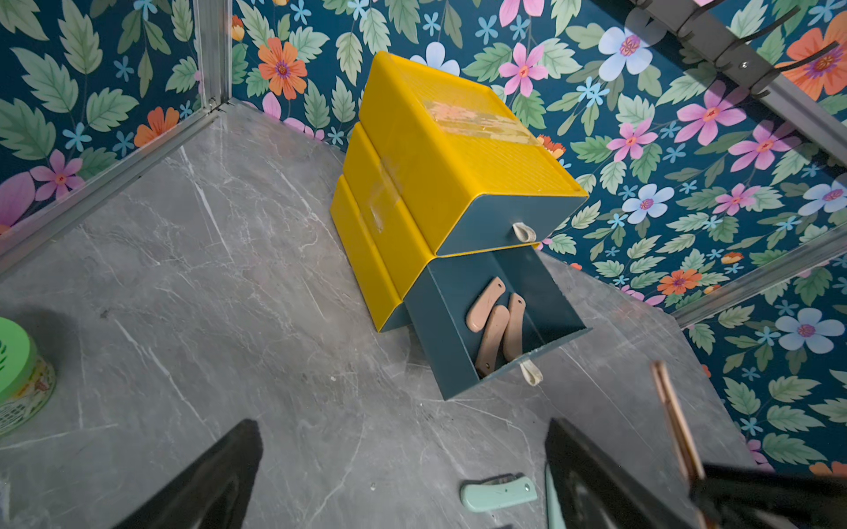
What is the remaining forward travel for the fingers to reach the drawer at pixel (454, 280)?
Answer: about 0.262 m
In order to align with the drawer at pixel (454, 280), should the arm translate left or right?
Answer: right
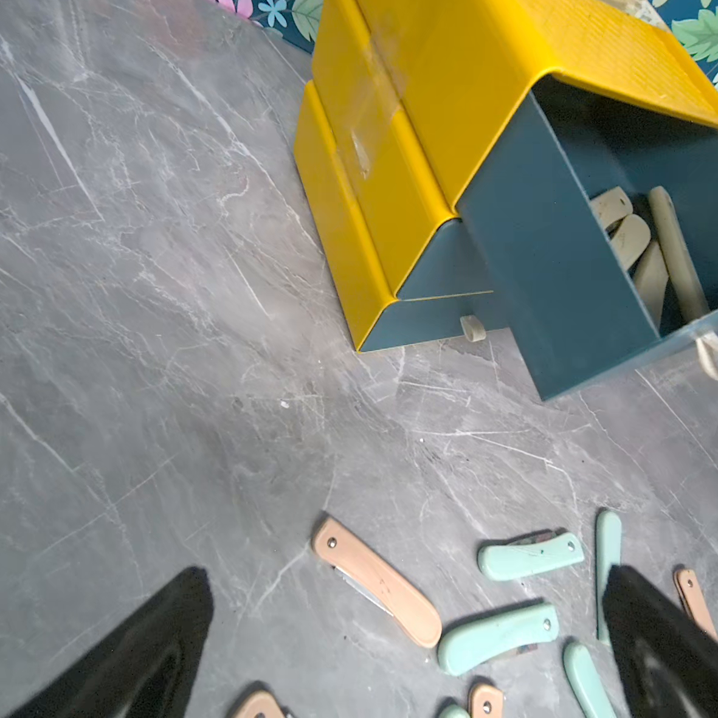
What is the remaining forward travel for the fingers to reach the mint-teal knife at pixel (542, 552)?
Answer: about 0.153 m
In order to align with the mint-teal knife at pixel (542, 552), should the arm translate left or right?
Answer: right
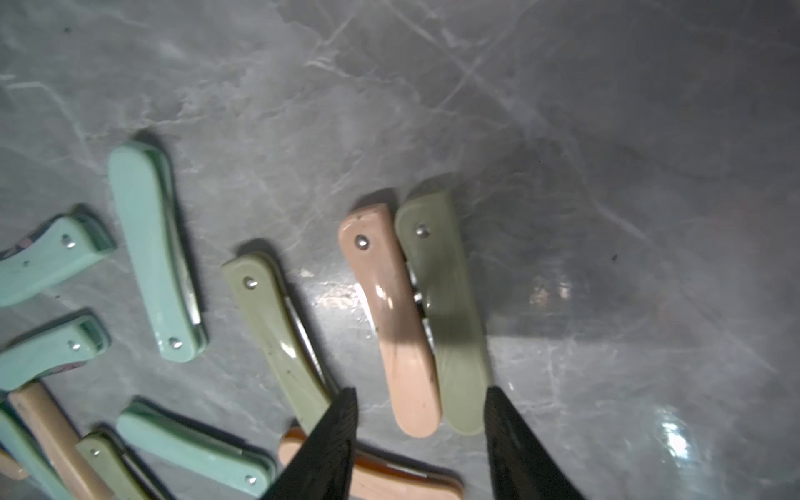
What is the remaining forward travel for the fingers to reach the green knife at pixel (426, 221)?
Answer: about 0.031 m
